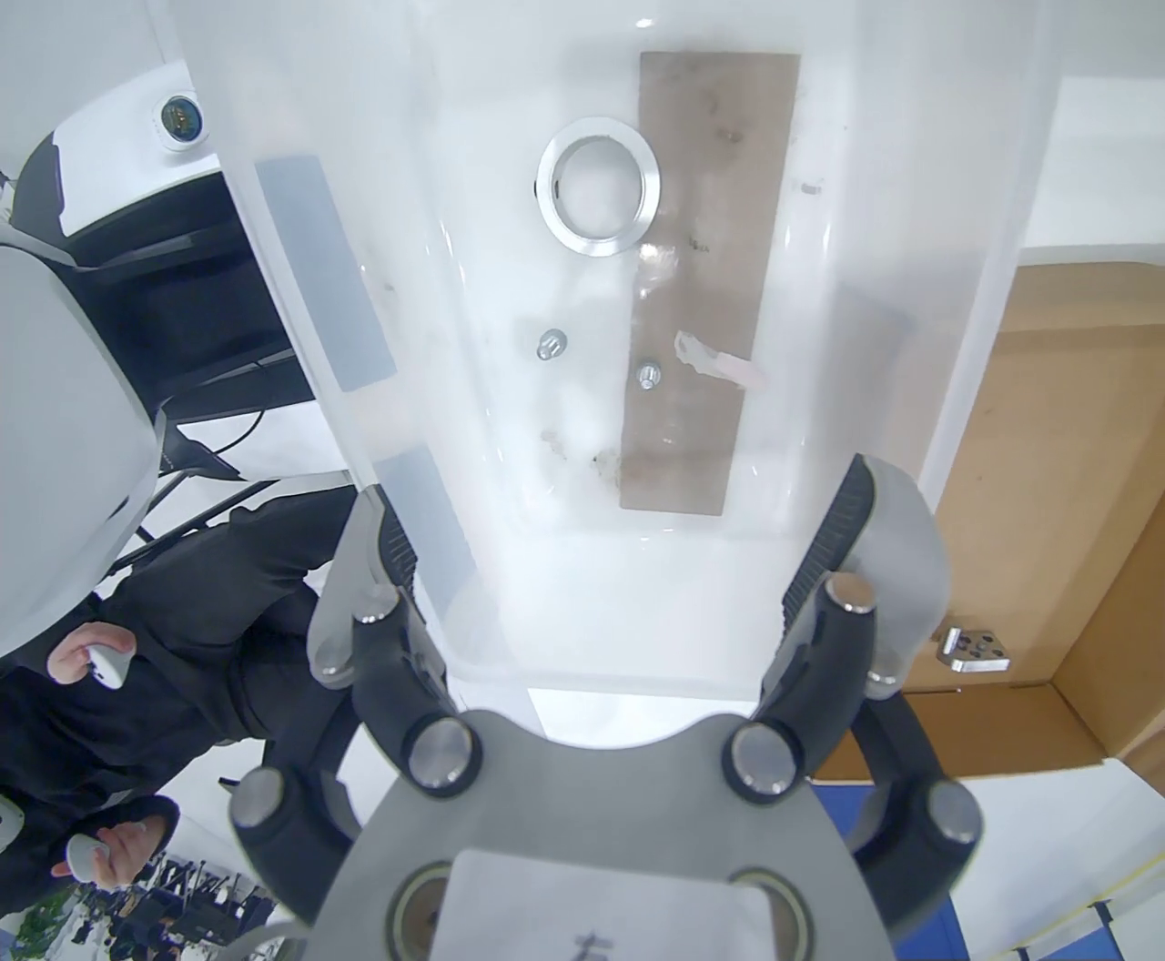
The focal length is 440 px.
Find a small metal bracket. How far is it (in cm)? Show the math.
Position in the image: (968, 652)
Opposite edges: (938, 648), (1005, 648)
Apparent size = 1005 − 938 = 67 px
Physical size ≈ 4.5 cm
Distance = focal length × physical size ÷ apparent size = 440 × 4.5 ÷ 67 = 29.6 cm
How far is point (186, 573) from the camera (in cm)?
69.6
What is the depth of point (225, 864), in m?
3.54
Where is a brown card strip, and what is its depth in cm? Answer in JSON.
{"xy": [714, 115], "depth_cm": 16.6}
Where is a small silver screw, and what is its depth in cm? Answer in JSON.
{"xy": [552, 341], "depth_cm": 21.9}
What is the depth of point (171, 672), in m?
0.71
